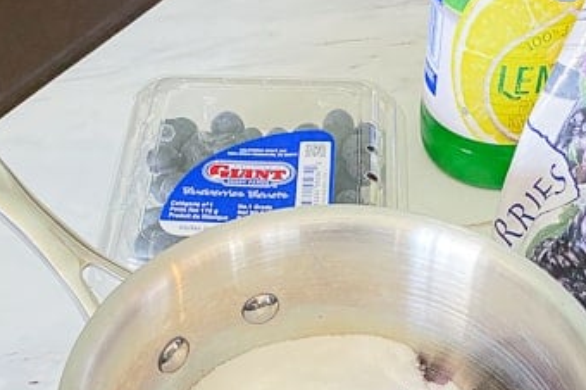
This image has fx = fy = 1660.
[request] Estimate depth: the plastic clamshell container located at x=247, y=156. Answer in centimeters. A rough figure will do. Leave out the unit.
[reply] 60
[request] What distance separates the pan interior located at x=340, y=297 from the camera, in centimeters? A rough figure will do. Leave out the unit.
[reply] 53
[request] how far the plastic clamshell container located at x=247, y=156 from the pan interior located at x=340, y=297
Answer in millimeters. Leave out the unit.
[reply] 94
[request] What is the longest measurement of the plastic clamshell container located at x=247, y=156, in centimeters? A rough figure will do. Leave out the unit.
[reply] 10
